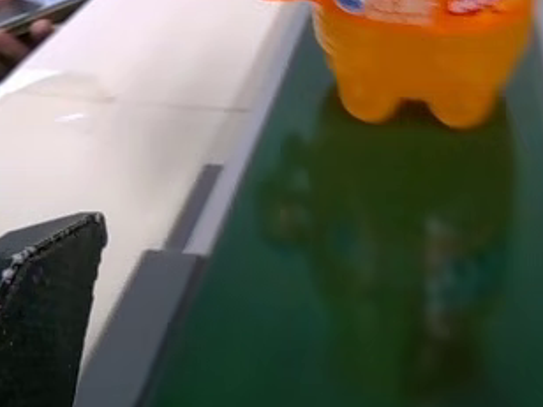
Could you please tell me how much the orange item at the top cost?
I'm sorry, but I can't tell its price from the photo.

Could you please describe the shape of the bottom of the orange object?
Lobed, with rounded feet

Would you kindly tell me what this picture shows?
An orange bottle stands on a shiny dark green surface with a grey edge, with a pale tiled floor to the left and a dark gripper finger at the lower left.

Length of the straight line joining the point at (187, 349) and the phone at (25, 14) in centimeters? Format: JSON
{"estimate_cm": 46.5}

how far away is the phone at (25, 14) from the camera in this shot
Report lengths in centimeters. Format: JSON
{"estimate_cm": 53.9}

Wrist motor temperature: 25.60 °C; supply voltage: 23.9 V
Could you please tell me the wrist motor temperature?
The wrist motor temperature is 25.60 °C.

